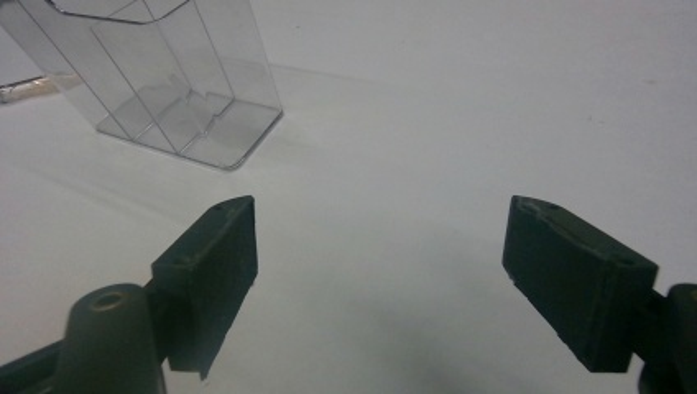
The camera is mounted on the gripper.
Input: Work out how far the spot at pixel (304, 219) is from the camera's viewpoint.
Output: 7.1 inches
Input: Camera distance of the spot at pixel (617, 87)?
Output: 8.3 inches
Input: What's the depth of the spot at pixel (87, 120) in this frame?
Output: 9.6 inches
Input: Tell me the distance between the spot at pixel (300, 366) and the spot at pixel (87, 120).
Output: 8.9 inches
